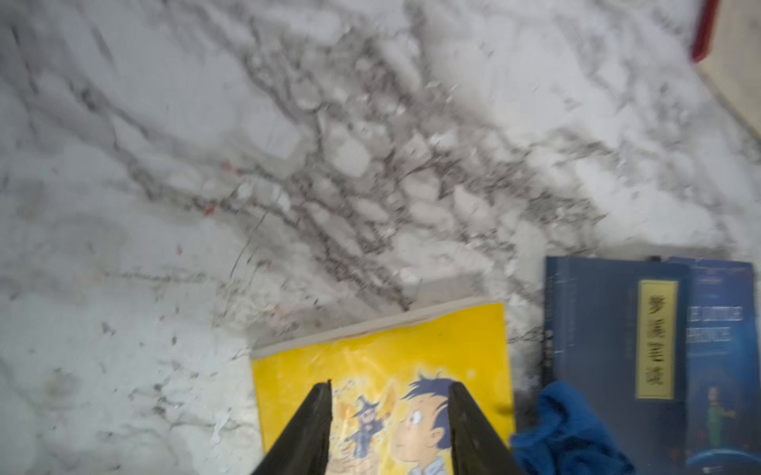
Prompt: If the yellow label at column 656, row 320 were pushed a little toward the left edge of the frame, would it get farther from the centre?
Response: No

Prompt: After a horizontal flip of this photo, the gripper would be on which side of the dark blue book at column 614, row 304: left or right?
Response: Right

